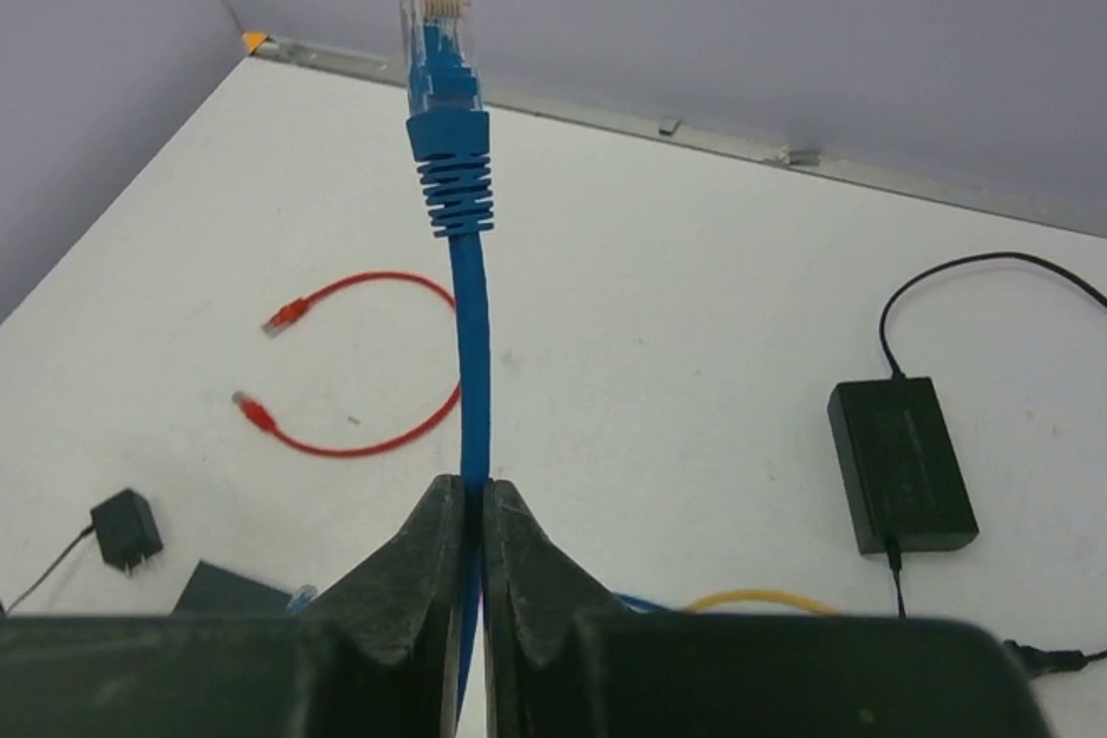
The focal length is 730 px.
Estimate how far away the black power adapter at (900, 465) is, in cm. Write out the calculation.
True size ≈ 10.8 cm
Edges: (882, 381), (920, 551)
Size in pixels = sqrt((920 - 882)^2 + (551 - 381)^2) = 174 px
Depth = focal length * true size / size in pixels = 730 * 10.8 / 174 = 45.3 cm
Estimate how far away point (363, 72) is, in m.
0.80
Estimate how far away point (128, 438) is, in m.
0.60
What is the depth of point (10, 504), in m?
0.59
